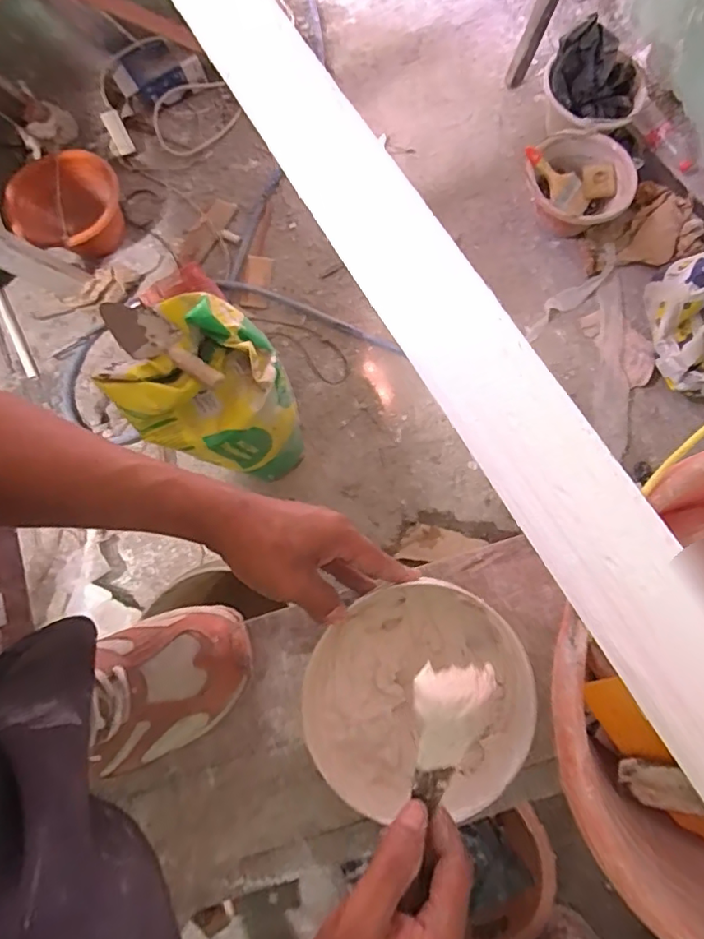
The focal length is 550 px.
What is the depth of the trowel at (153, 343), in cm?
101.8
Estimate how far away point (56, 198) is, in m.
1.272
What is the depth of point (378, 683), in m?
0.435
